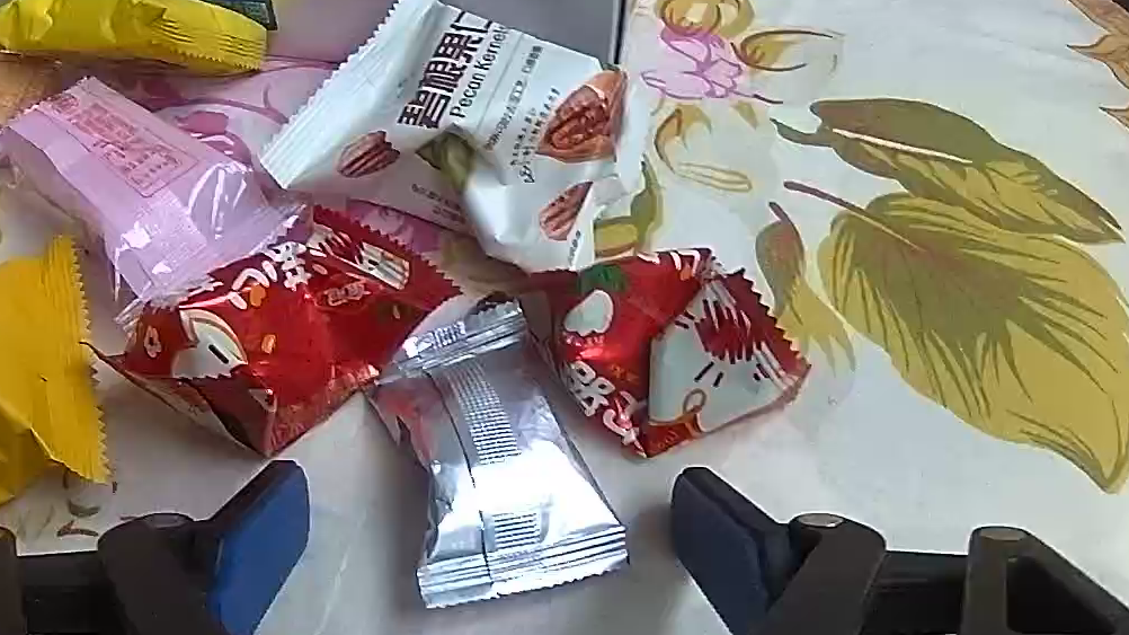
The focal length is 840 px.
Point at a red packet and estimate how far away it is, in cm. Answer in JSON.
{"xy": [303, 322], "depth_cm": 16.3}
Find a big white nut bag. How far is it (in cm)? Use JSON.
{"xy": [467, 123], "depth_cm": 18.1}
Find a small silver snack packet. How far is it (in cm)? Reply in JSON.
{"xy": [523, 516], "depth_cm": 14.8}
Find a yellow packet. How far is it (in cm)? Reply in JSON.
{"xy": [197, 36], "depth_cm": 21.9}
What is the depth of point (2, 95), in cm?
22.6
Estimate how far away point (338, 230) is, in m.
0.184
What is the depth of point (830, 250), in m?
0.208
